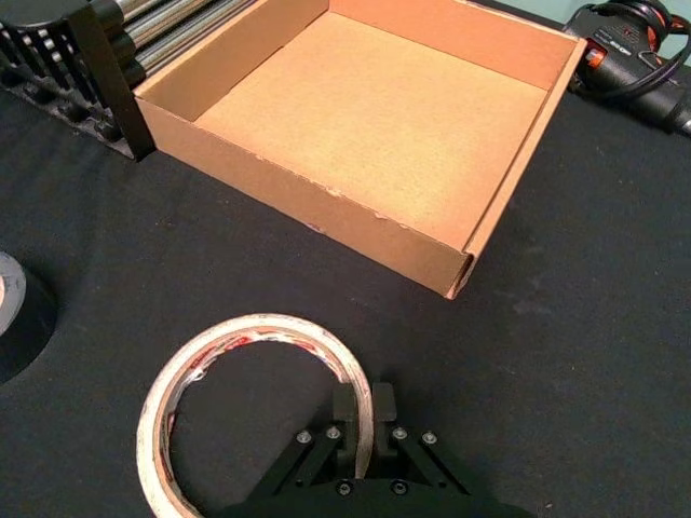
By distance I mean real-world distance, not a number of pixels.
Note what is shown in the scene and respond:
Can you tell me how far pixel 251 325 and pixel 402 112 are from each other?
0.175 metres

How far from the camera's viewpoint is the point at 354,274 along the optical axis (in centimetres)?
21.6

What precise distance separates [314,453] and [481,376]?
86mm

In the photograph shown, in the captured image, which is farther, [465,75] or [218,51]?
[465,75]

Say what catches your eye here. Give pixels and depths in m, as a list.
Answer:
- white tape (216, 343): 0.188 m

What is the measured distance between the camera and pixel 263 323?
7.56 inches

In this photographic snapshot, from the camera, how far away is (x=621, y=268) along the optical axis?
0.223 m

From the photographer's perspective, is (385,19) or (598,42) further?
(385,19)

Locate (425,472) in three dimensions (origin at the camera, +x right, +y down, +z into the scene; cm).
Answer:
(2.5, 6.7, 13.8)

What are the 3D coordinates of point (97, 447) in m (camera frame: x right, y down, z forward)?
(-0.101, 0.073, 0.169)

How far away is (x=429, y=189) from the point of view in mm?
246

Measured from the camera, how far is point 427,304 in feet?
0.682

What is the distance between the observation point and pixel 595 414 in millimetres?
182

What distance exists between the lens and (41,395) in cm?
17.9

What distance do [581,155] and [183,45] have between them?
9.90 inches

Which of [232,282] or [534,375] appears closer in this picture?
[534,375]

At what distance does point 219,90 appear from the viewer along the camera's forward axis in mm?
278

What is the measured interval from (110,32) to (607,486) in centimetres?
29.8
